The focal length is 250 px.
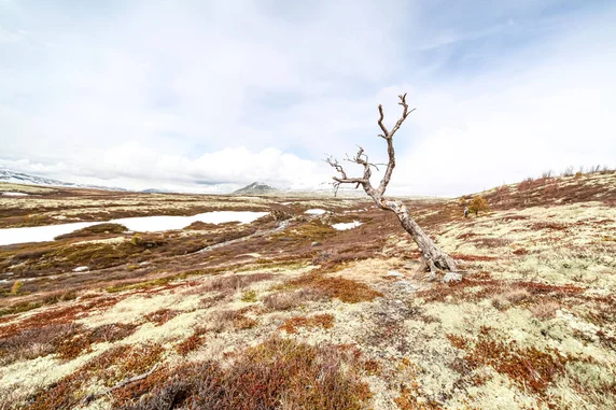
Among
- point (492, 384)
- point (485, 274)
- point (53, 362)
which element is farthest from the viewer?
point (485, 274)

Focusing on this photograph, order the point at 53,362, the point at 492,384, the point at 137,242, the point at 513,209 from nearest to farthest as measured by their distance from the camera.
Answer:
the point at 492,384, the point at 53,362, the point at 513,209, the point at 137,242

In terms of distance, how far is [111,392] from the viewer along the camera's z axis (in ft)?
20.0

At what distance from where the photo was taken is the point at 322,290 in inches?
514

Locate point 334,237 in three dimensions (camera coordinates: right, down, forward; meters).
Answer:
(6.93, 8.65, 64.29)

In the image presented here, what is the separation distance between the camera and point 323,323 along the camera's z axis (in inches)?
364

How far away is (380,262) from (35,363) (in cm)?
1913

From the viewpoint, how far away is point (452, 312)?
902 centimetres

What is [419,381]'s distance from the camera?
5939 millimetres

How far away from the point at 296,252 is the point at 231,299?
3109cm

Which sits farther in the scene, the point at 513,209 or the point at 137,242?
the point at 137,242

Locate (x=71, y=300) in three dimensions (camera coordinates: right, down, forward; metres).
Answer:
(-21.47, 8.80, 22.72)

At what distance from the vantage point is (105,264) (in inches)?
1909

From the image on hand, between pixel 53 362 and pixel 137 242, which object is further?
pixel 137 242

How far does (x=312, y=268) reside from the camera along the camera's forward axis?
21587mm

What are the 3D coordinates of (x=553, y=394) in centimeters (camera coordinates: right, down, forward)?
(502, 390, 495)

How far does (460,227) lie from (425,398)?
3263cm

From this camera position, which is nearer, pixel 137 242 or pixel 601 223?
pixel 601 223

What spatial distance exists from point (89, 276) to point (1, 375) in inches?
1681

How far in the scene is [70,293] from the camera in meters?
25.2

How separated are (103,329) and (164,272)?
98.7 ft

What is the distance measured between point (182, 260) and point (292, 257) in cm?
2652

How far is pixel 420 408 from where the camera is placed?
5162 mm
